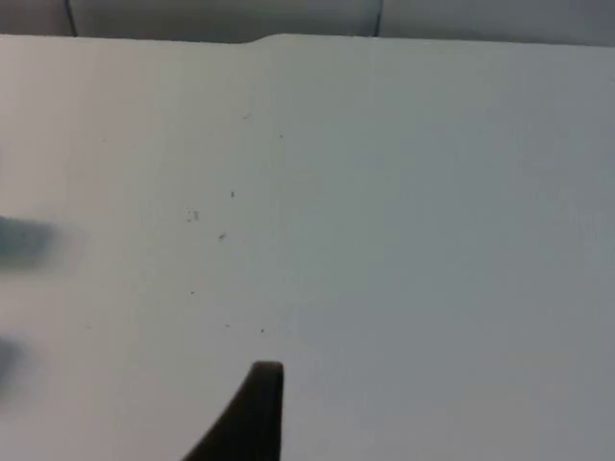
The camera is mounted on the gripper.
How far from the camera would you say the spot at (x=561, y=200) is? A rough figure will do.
Along the camera's viewing axis, the spot at (x=561, y=200) is 556 mm out.
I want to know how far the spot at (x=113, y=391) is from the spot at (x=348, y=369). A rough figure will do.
The actual distance between the spot at (x=113, y=391) and the spot at (x=348, y=369) is close to 167 mm.
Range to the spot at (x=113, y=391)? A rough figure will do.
Relative to the camera, the spot at (x=113, y=391) sits at a depth of 415 mm.
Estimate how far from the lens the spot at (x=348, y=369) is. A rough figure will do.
The spot at (x=348, y=369) has a depth from the camera of 430 mm.
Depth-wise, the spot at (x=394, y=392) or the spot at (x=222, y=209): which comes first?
Comparing how far the spot at (x=394, y=392) and the spot at (x=222, y=209) are from the camera, the nearer is the spot at (x=394, y=392).
